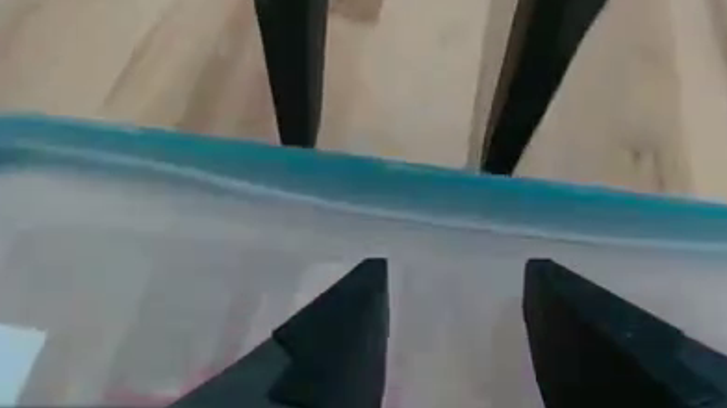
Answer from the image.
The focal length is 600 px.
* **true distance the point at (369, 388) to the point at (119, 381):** 82 mm.
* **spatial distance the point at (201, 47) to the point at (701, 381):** 184 mm.
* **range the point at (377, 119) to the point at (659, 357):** 138 mm.
